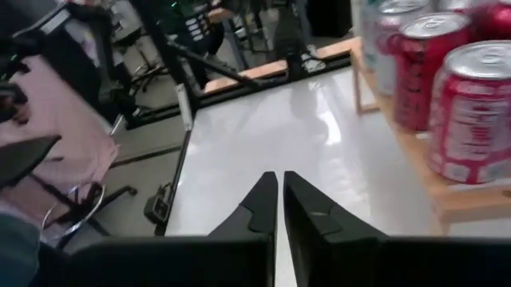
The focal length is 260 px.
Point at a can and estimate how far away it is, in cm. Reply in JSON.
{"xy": [435, 33], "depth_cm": 24.5}
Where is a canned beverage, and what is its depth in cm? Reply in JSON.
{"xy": [469, 119], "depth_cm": 20.5}
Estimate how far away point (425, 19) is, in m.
0.271
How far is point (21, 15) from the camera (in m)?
1.965
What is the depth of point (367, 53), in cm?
41.8
